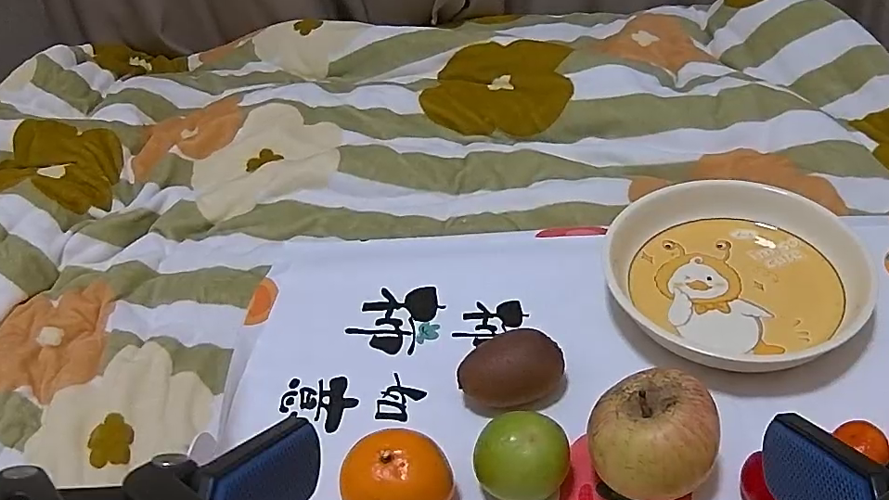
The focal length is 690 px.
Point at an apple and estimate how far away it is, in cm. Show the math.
Position in the image: (655, 427)
Opposite edges: (589, 452), (719, 420)
Apparent size = √((719 − 589)² + (452 − 420)²) = 134 px
Physical size ≈ 6.9 cm
Distance = focal length × physical size ÷ apparent size = 690 × 6.9 ÷ 134 = 35.5 cm
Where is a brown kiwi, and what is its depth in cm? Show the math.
Position in the image: (516, 368)
Opposite edges: (464, 392), (559, 348)
Apparent size = √((559 − 464)² + (392 − 348)²) = 105 px
Physical size ≈ 6.4 cm
Distance = focal length × physical size ÷ apparent size = 690 × 6.4 ÷ 105 = 42.1 cm
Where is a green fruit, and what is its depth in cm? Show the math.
Position in the image: (521, 453)
Opposite edges: (473, 458), (569, 458)
Apparent size = 569 − 473 = 96 px
Physical size ≈ 5.0 cm
Distance = focal length × physical size ÷ apparent size = 690 × 5.0 ÷ 96 = 35.9 cm
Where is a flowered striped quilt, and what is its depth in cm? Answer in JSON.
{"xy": [145, 188], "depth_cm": 97.8}
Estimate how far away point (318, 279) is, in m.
0.531
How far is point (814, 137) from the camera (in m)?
0.935
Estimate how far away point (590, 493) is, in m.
0.374
